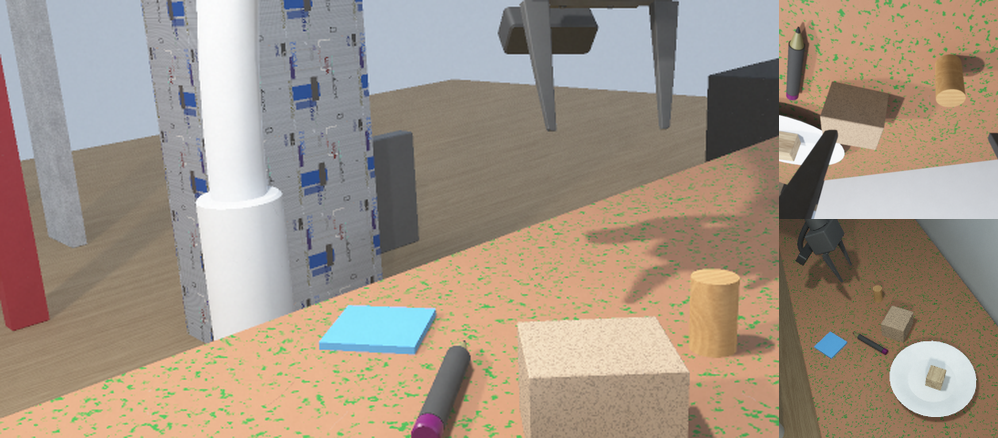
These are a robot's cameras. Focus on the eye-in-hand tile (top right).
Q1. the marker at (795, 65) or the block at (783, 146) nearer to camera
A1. The marker

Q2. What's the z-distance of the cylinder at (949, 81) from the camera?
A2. Approximately 19.9 cm

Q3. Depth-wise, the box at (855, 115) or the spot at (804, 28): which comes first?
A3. The spot at (804, 28)

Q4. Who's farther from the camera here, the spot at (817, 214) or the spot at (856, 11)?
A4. The spot at (817, 214)

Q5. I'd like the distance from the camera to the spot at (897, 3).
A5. Approximately 18.3 cm

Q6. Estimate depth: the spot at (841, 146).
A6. Approximately 38.2 cm

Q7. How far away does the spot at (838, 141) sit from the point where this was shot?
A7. Approximately 29.5 cm

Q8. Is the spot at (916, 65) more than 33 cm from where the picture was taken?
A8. No

